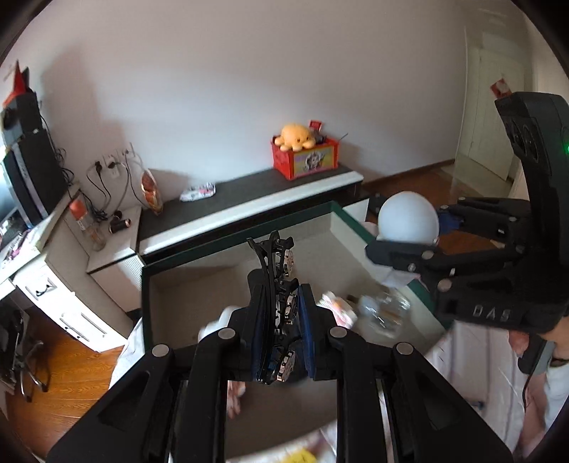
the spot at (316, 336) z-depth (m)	0.08
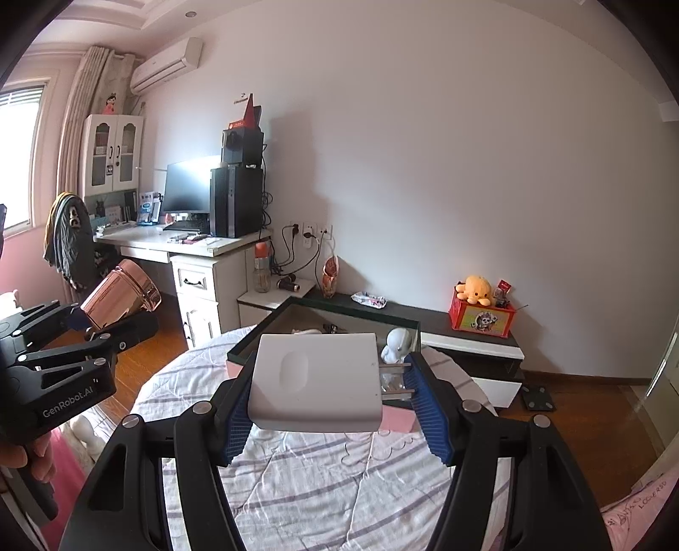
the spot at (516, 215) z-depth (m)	1.14
